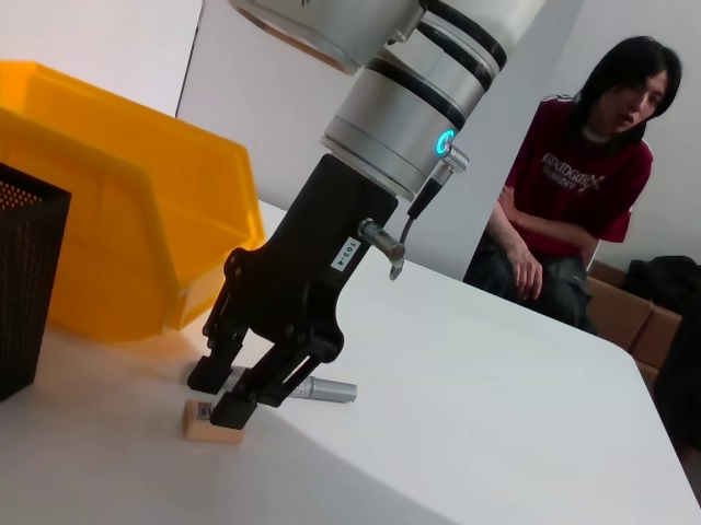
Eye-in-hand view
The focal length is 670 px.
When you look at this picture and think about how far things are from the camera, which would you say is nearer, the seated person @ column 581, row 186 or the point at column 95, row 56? the point at column 95, row 56
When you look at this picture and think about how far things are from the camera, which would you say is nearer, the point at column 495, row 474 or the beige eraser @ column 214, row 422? the beige eraser @ column 214, row 422
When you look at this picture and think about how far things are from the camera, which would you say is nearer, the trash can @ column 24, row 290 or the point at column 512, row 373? the trash can @ column 24, row 290
